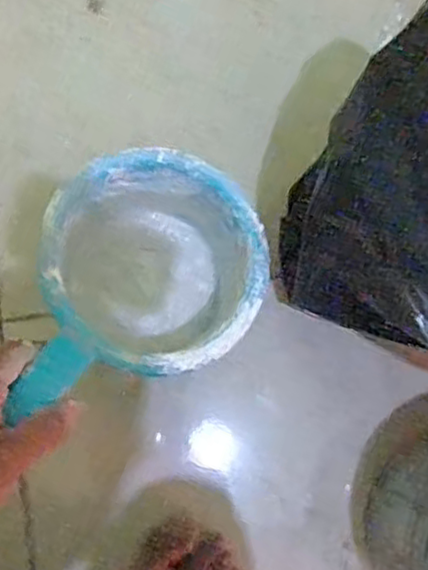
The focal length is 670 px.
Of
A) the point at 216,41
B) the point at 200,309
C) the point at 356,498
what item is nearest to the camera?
the point at 200,309

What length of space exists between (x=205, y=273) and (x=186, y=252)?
2.2 centimetres

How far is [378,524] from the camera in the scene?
0.573 meters

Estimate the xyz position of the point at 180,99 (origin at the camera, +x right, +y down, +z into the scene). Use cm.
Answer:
(-3.4, -18.2, 64.6)

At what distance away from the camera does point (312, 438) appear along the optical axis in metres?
0.587

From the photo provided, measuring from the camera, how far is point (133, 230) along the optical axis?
0.514 metres

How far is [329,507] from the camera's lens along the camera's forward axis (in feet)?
1.886

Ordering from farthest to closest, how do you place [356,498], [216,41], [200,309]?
[216,41], [356,498], [200,309]

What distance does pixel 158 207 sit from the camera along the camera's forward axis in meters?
0.513

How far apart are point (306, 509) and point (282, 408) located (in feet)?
0.269

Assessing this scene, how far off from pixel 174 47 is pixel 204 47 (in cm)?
3.2

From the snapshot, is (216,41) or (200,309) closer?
(200,309)

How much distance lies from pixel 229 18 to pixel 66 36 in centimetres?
15.8

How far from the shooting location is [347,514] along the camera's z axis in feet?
1.889

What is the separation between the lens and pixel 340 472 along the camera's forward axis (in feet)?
1.915

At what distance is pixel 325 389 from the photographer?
0.599m

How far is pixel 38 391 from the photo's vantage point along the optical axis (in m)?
0.390

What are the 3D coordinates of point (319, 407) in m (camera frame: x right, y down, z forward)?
(0.087, 0.103, 0.594)

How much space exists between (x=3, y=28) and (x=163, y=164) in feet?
0.905

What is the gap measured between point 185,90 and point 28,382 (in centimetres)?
36.8

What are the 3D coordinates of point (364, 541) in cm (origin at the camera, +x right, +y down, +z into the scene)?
(11.7, 20.5, 57.1)
